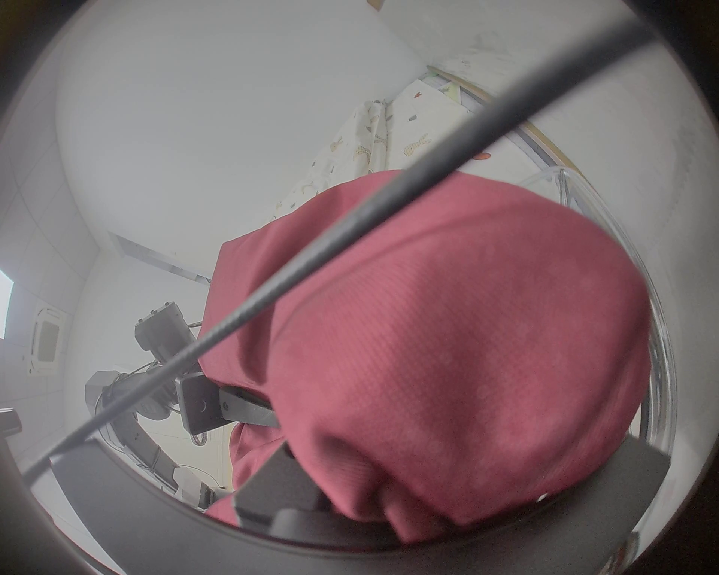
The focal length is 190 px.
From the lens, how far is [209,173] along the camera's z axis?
0.924 m

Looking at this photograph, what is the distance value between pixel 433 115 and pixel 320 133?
623mm

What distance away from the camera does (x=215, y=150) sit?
0.800 meters

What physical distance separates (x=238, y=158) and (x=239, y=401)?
127.0cm

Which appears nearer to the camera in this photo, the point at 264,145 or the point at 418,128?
the point at 418,128

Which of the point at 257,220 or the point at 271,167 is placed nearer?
the point at 271,167

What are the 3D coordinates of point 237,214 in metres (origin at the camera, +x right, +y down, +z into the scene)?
(-0.913, -0.561, 1.263)

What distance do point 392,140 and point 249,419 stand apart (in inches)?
27.77

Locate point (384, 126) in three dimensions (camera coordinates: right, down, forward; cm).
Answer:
(9.2, -60.3, 59.2)

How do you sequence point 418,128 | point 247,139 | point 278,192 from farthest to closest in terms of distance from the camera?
point 278,192, point 247,139, point 418,128

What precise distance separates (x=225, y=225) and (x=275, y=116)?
1001mm

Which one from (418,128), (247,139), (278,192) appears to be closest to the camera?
(418,128)

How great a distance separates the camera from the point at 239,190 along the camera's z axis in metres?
1.072

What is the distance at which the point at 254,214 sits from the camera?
1.273m

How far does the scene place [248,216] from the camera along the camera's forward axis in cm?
129.4

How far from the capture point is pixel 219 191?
1.060m

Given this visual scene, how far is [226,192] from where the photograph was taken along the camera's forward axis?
1075mm

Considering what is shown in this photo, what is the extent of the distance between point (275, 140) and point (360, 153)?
2.116ft

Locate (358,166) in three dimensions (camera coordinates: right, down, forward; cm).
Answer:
(-0.1, -33.6, 48.2)

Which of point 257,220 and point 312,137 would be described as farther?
point 257,220

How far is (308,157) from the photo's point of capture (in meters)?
0.904

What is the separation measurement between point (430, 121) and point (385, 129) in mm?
233

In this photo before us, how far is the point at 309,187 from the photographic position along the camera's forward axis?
0.778m
